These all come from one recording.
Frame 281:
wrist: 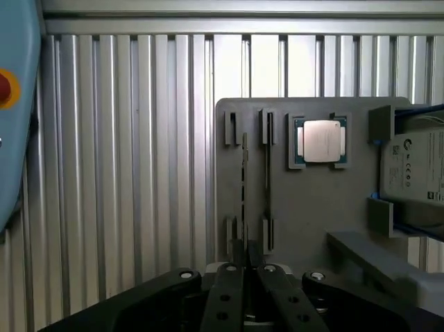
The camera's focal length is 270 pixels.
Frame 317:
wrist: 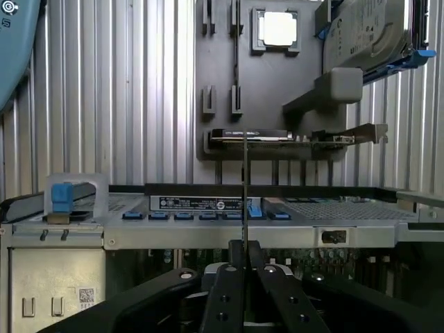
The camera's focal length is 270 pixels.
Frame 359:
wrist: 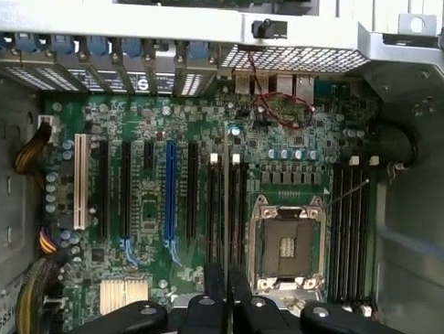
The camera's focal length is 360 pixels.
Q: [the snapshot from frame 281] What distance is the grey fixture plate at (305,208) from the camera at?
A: I'd say 29.0 cm.
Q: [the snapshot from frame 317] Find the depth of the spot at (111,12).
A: It's 35.3 cm away.
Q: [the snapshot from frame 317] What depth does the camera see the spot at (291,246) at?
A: The camera is 20.9 cm from the spot at (291,246).
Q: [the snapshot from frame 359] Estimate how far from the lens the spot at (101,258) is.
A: That's 33.1 cm.
